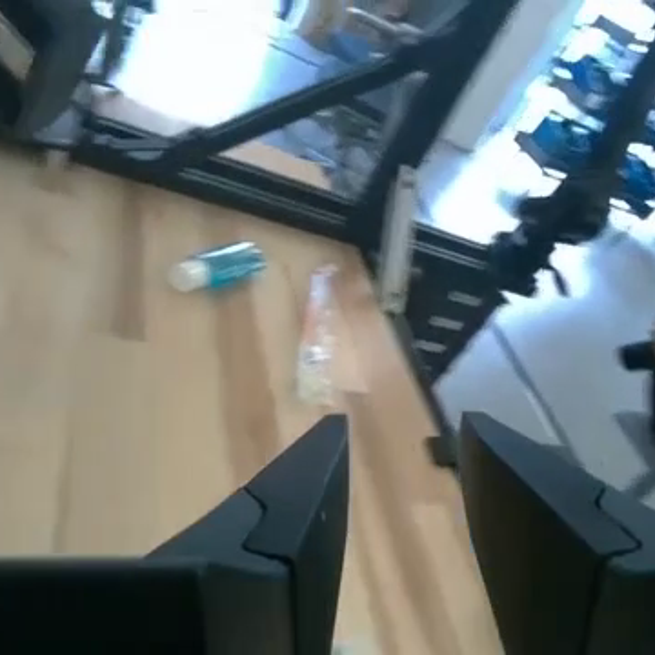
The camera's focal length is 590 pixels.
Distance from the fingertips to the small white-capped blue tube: 0.39 m.
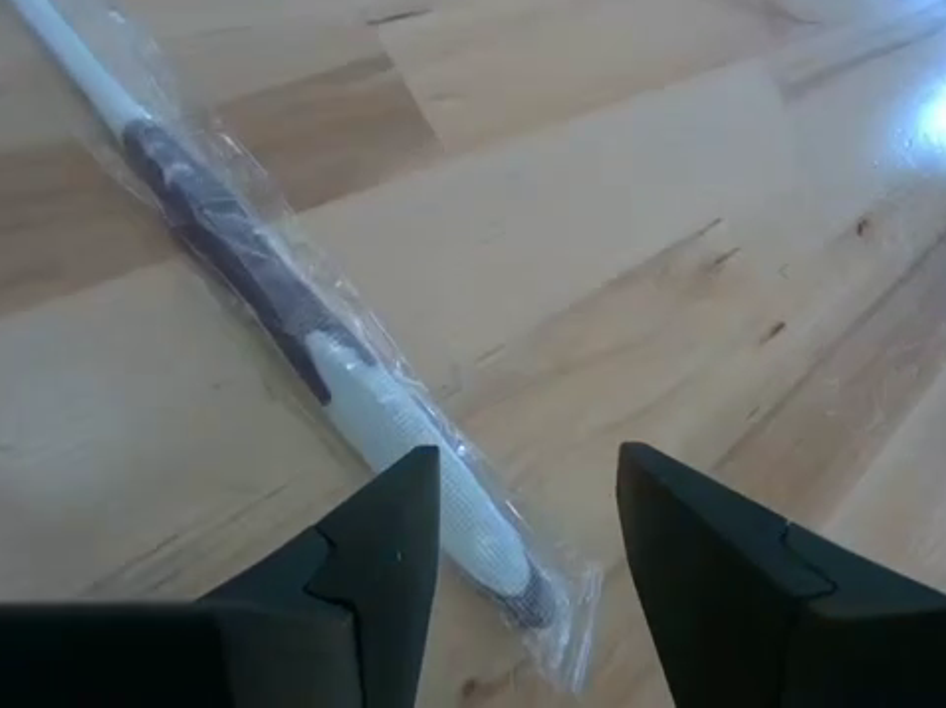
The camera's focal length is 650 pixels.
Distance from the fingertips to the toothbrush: 0.03 m.
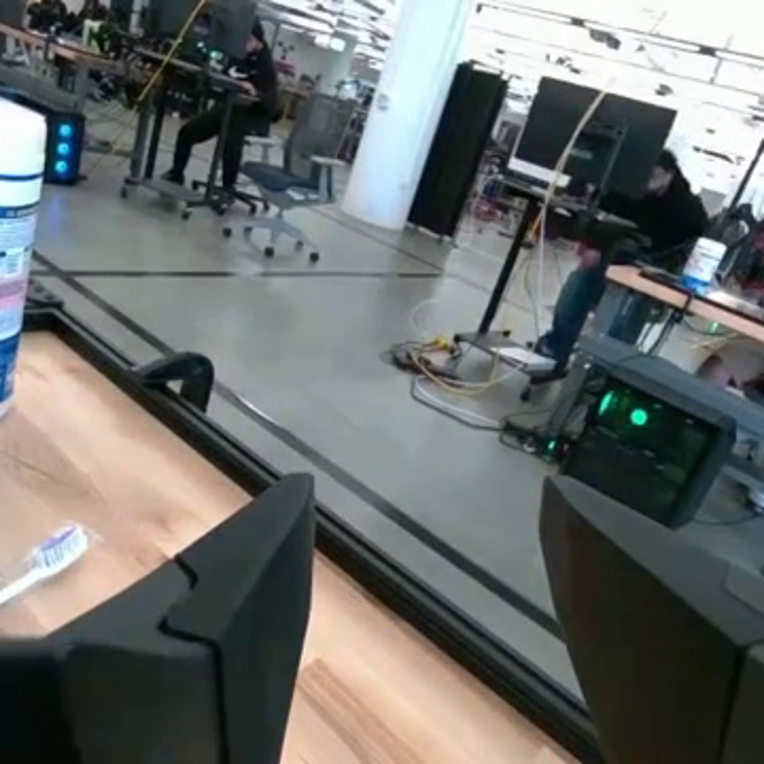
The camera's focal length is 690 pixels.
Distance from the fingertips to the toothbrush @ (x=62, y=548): 0.36 m.
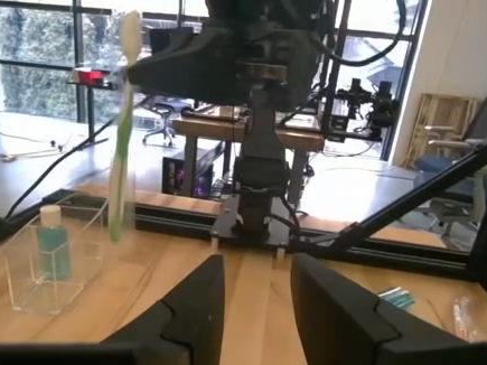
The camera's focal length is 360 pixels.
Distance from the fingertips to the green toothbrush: 0.23 m.
